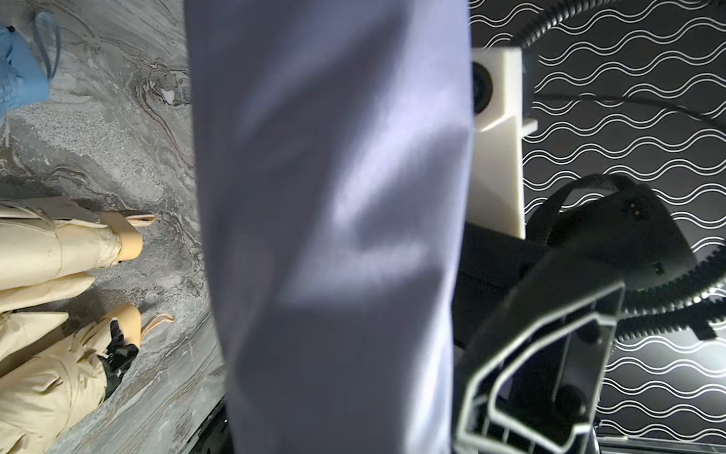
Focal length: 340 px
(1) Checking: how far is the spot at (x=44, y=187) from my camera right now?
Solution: 27.0cm
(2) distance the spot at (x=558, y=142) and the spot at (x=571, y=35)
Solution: 17.4cm
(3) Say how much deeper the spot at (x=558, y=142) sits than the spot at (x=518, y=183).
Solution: 45.6cm
